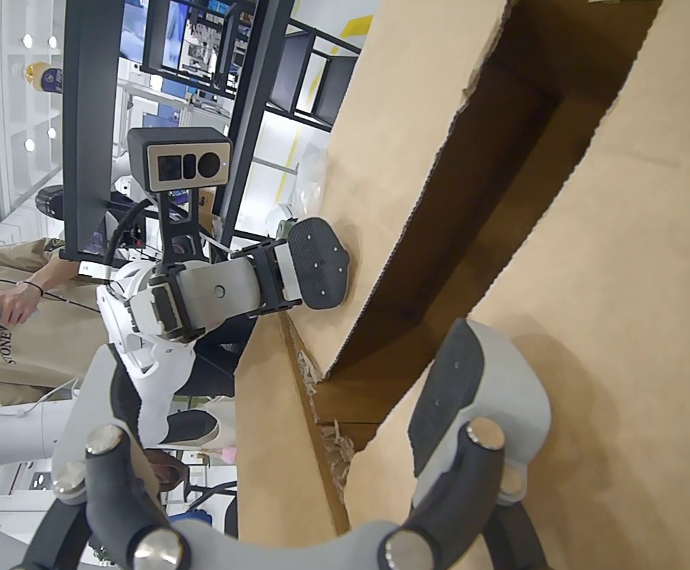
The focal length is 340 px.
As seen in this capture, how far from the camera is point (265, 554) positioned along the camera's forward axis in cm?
5.4

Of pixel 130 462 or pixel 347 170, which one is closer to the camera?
pixel 130 462

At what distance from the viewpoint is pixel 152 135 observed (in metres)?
0.214

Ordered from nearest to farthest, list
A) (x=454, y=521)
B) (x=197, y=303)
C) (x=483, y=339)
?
(x=454, y=521), (x=483, y=339), (x=197, y=303)

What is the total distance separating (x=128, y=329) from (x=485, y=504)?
336 millimetres

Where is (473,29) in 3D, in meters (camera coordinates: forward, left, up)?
(0.151, -0.055, 0.108)

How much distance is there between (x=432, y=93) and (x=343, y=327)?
0.140m

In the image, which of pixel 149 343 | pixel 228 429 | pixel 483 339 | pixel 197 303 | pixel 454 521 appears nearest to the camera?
pixel 454 521

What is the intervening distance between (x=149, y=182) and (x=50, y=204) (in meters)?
1.609

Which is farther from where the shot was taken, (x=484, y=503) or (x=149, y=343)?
(x=149, y=343)

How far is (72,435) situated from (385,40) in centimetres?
23.6

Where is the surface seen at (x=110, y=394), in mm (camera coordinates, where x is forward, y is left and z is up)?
(83, 64, -30)

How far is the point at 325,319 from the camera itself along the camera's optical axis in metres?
0.242

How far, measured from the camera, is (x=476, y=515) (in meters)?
0.062

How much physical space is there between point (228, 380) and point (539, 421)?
0.888 m

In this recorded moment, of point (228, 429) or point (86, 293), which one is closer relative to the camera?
point (86, 293)

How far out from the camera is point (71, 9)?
496mm

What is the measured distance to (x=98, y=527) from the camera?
0.177ft

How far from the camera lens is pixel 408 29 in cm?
18.5

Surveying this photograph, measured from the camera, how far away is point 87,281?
79.2 cm

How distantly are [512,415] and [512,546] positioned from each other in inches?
1.09

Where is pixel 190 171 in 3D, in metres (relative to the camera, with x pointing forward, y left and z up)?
(0.230, 0.108, 0.079)

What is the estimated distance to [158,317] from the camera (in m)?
0.173
